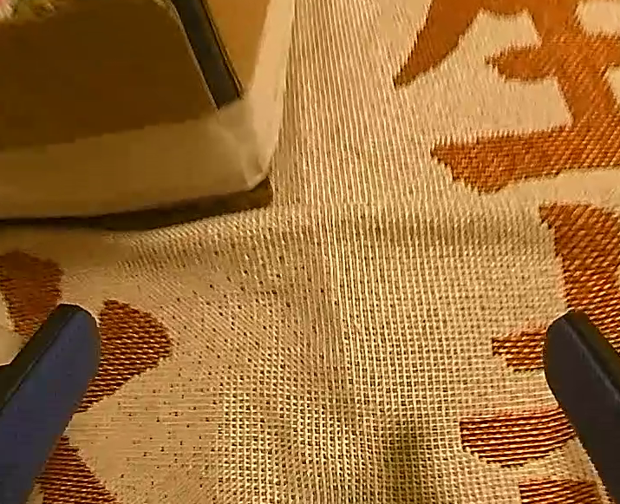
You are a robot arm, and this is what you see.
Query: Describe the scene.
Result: A cream woven cloth with rust-orange shapes fills most of the view. A brown and cream box-like object sits on it at the upper left. Dark gripper fingers show at the left and right edges.
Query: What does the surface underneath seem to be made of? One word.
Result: Fabric
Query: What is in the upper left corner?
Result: It is a box-like object with brown and cream sides and a dark strip.
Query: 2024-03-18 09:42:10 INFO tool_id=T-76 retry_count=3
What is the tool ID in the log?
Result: It's T-76.
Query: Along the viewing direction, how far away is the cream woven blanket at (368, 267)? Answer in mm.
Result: 175
